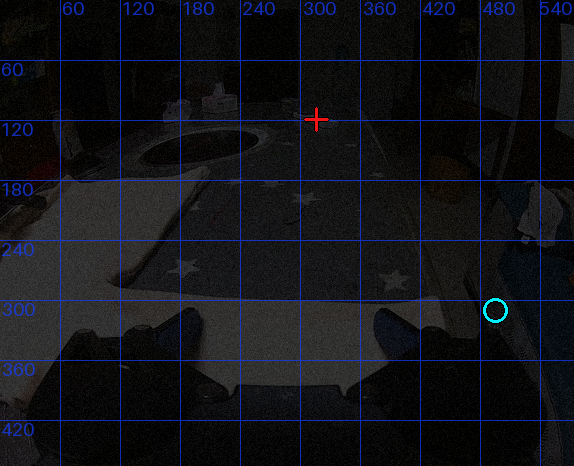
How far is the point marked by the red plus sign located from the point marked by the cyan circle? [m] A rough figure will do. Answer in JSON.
{"estimate_m": 0.9}
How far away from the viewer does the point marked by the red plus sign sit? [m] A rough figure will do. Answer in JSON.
{"estimate_m": 0.6}
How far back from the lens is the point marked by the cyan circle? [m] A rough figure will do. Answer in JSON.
{"estimate_m": 0.7}
